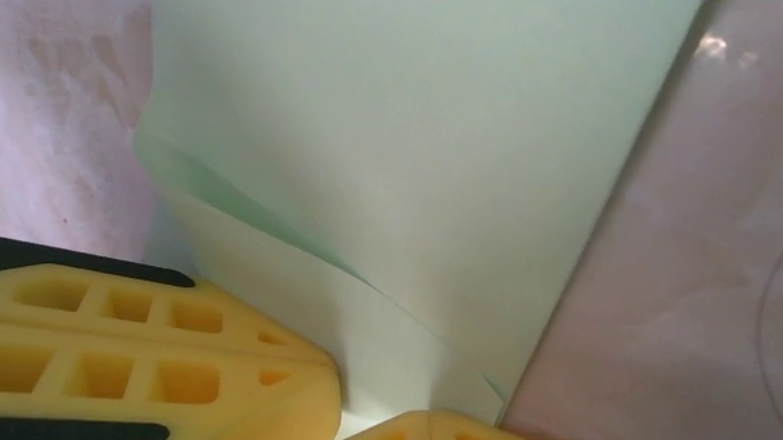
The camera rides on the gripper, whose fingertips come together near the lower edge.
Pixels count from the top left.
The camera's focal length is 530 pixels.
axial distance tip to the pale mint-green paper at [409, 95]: 0.007 metres
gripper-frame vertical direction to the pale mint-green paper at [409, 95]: up
